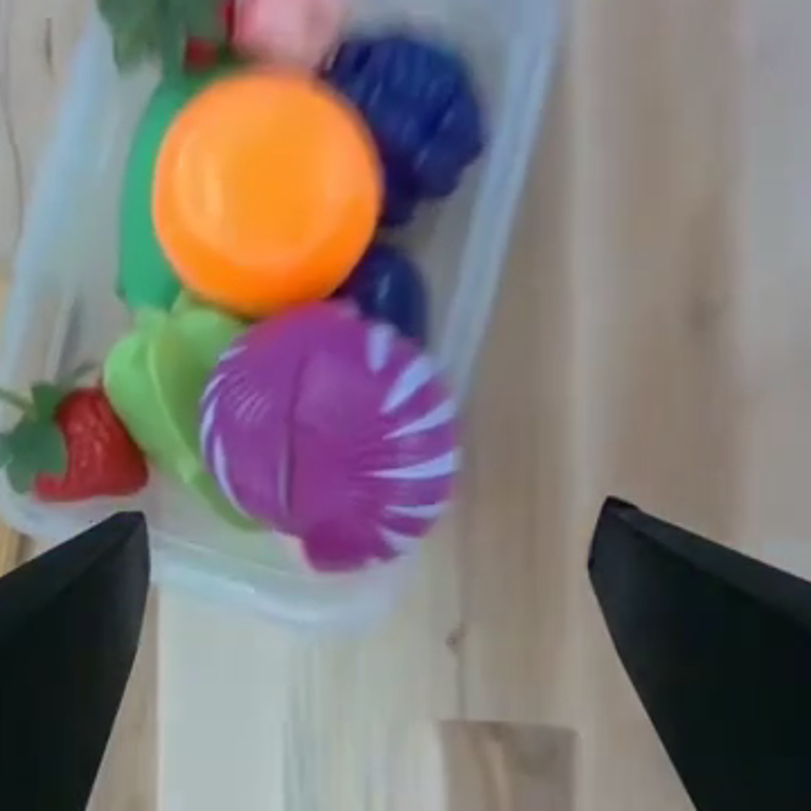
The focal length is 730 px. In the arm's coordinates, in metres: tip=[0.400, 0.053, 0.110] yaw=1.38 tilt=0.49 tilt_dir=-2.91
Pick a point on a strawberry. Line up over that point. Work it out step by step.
Strawberry: at (68, 453)
Going straight down, the gripper lands at: (387, 528)
Gap right in the image ≈ -0.084 m
Gap up in the image ≈ 0.016 m
Image right, in the arm's axes = (cos(yaw), sin(yaw)) = (cos(1.38), sin(1.38)) = (0.190, 0.982)
Image up, in the arm's axes = (-sin(yaw), cos(yaw)) = (-0.982, 0.190)
Move = gap right · image right + gap up · image up = -0.084 · (0.190, 0.982) + 0.016 · (-0.982, 0.190) = (-0.032, -0.079) m
Goal = tip + move = (0.400, 0.053) + (-0.032, -0.079) = (0.368, -0.026) m
Length of the move = √((-0.032)² + (-0.079)²) = 0.085 m
Lined up to begin with (within 0.02 m)? 0.085 ≥ 0.02, so no
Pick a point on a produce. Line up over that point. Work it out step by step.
Produce: at (327, 408)
Going straight down, the gripper lands at: (387, 528)
Gap right in the image ≈ -0.010 m
Gap up in the image ≈ 0.022 m
Image right, in the arm's axes = (cos(yaw), sin(yaw)) = (cos(1.38), sin(1.38)) = (0.190, 0.982)
Image up, in the arm's axes = (-sin(yaw), cos(yaw)) = (-0.982, 0.190)
Move = gap right · image right + gap up · image up = -0.010 · (0.190, 0.982) + 0.022 · (-0.982, 0.190) = (-0.024, -0.006) m
Goal = tip + move = (0.400, 0.053) + (-0.024, -0.006) = (0.376, 0.047) m
Length of the move = √((-0.024)² + (-0.006)²) = 0.025 m
Lined up to begin with (within 0.02 m)? 0.025 ≥ 0.02, so no
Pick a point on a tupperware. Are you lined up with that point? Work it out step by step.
Tupperware: at (237, 566)
Going straight down, the gripper lands at: (387, 528)
Gap right in the image ≈ -0.058 m
Gap up in the image ≈ -0.017 m
Image right, in the arm's axes = (cos(yaw), sin(yaw)) = (cos(1.38), sin(1.38)) = (0.190, 0.982)
Image up, in the arm's axes = (-sin(yaw), cos(yaw)) = (-0.982, 0.190)
Move = gap right · image right + gap up · image up = -0.058 · (0.190, 0.982) + (-0.017) · (-0.982, 0.190) = (0.006, -0.060) m
Goal = tip + move = (0.400, 0.053) + (0.006, -0.060) = (0.406, -0.007) m
Length of the move = √(0.006² + (-0.060)²) = 0.060 m
Lined up (within 0.02 m)? 0.060 ≥ 0.02, so no
